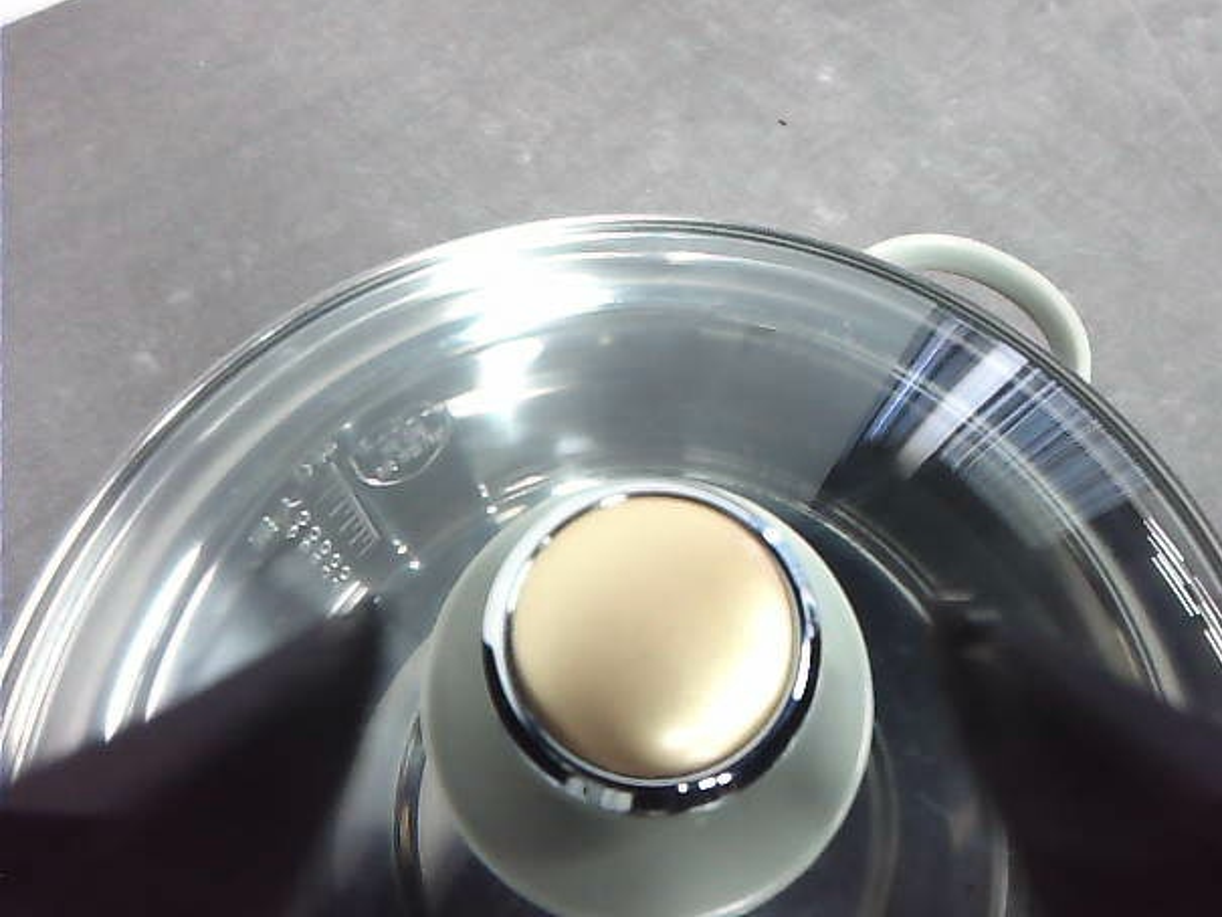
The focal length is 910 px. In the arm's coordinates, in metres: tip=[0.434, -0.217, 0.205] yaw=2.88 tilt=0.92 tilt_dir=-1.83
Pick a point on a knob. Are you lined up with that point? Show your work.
Knob: pixel (653, 657)
Spot straight below the gripper: (660, 618)
Offset right in the picture ≈ -0.001 m
Offset up in the picture ≈ -0.008 m
Picture right, in the arm's axes = (cos(yaw), sin(yaw)) = (cos(2.88), sin(2.88)) = (-0.966, 0.259)
Picture up, in the arm's axes = (-sin(yaw), cos(yaw)) = (-0.259, -0.966)
Move = offset right · picture right + offset up · picture up = -0.001 · (-0.966, 0.259) + (-0.008) · (-0.259, -0.966) = (0.003, 0.007) m
Goal = tip + move = (0.434, -0.217) + (0.003, 0.007) = (0.437, -0.210) m
Distance to move = √(0.003² + 0.007²) = 0.008 m
Lined up (within 0.02 m)? 0.008 < 0.02, so yes
